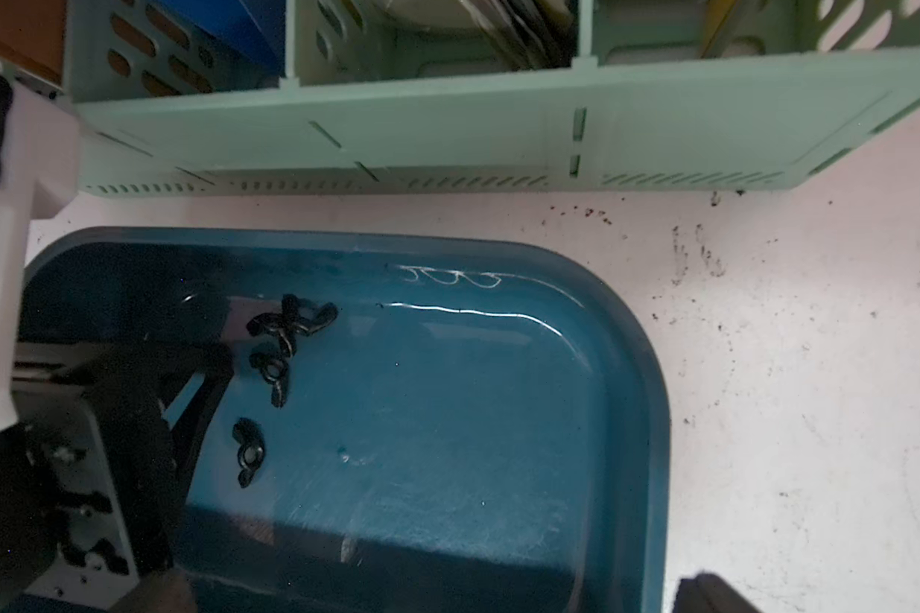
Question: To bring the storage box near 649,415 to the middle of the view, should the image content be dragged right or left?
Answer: left

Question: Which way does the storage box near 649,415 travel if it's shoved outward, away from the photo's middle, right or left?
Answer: right

